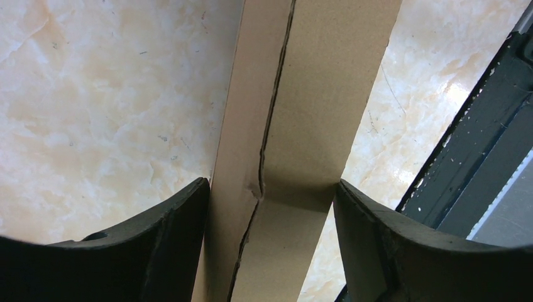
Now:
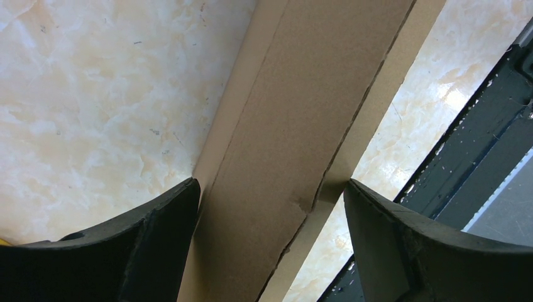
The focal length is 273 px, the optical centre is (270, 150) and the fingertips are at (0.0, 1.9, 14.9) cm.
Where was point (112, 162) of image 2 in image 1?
[123, 170]
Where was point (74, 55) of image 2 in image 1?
[84, 69]
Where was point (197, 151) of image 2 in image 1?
[205, 155]
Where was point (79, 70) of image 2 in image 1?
[89, 82]
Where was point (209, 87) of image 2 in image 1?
[213, 91]
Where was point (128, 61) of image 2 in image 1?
[135, 71]
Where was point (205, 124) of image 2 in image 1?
[211, 128]
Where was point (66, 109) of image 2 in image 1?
[77, 121]
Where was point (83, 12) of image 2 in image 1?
[91, 27]
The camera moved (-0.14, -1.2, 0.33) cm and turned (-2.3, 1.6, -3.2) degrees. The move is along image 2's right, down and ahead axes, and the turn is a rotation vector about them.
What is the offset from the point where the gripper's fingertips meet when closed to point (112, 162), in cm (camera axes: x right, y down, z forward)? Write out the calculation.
Same point in image 1: (123, 170)
Lens distortion: small
Corrected for the turn = (123, 170) rotated by (2.3, -1.6, 3.2) degrees = (113, 151)
Shift in y = 151 − 162 = -11 px
Pixels from centre = 151 − 150 = 1 px
Depth = (focal length × move down − pixels from centre × move ahead) / shift = (273 × (-1.2) − 1 × 0.33) / (-11) = (-327.6 − 0.33) / (-11) = -327.93 / (-11) = 29.8 cm
Right of the camera ≈ -17.5 cm
Down from the camera ≈ 1.3 cm
From the fingertips = (right, down, depth) − fingertips = (-17.5, 1.3, 29.8) − (0.0, 1.9, 14.9) = (-17.5, -0.6, 14.9) cm
Between the fingers? no
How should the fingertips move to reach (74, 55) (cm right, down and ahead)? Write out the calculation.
Same point in image 1: (84, 69)
Lens distortion: small
Corrected for the turn = (84, 69) rotated by (2.3, -1.6, 3.2) degrees = (75, 44)
Shift in y = 44 − 55 = -11 px
Pixels from centre = 44 − 150 = -106 px
Depth = (focal length × move down − pixels from centre × move ahead) / shift = (273 × (-1.2) − (-106) × 0.33) / (-11) = (-327.6 − (-34.98)) / (-11) = -292.62 / (-11) = 26.6 cm
Right of the camera ≈ -19.5 cm
Down from the camera ≈ -9.4 cm
From the fingertips = (right, down, depth) − fingertips = (-19.5, -9.4, 26.6) − (0.0, 1.9, 14.9) = (-19.5, -11.3, 11.7) cm
Between the fingers? no
